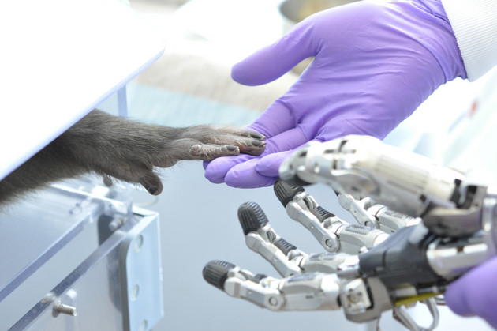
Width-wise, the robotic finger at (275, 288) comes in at 2.1 cm.
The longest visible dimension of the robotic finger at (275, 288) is 9.5 cm.
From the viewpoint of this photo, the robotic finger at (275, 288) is 60.6 cm away.
